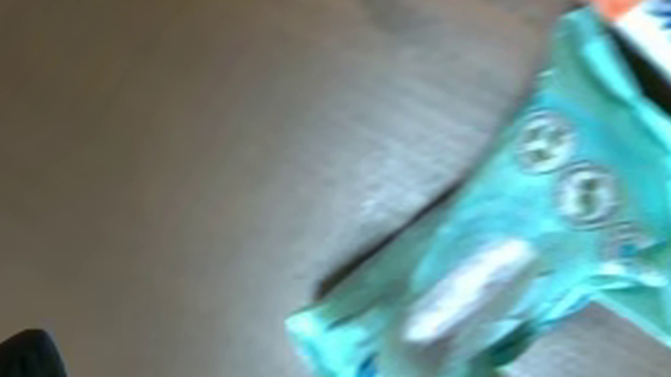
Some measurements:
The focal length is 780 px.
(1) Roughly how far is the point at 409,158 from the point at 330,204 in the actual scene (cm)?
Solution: roughly 2.9 cm
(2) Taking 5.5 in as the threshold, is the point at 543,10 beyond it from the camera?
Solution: yes
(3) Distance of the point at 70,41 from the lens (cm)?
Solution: roughly 24.7 cm
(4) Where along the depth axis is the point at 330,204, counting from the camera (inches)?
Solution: roughly 8.9 in
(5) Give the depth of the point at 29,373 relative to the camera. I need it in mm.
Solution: roughly 96 mm
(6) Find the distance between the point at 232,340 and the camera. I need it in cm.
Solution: roughly 25.9 cm
